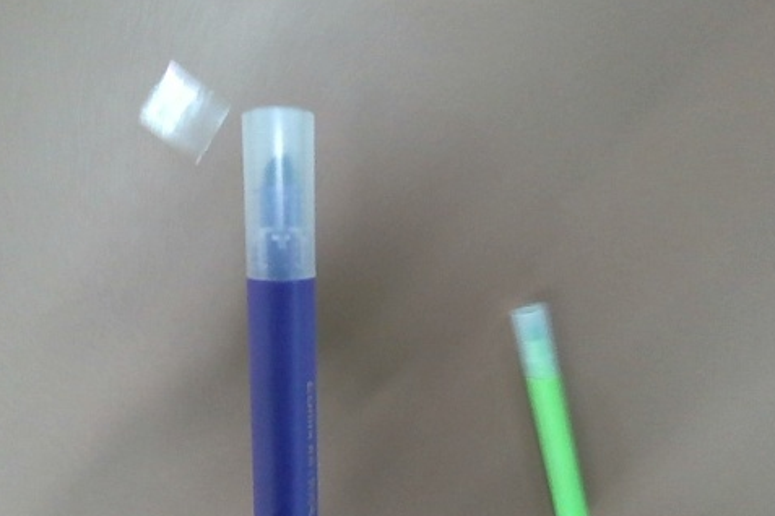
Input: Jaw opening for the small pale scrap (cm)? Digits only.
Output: 3.0
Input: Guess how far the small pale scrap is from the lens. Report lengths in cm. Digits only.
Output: 25.4
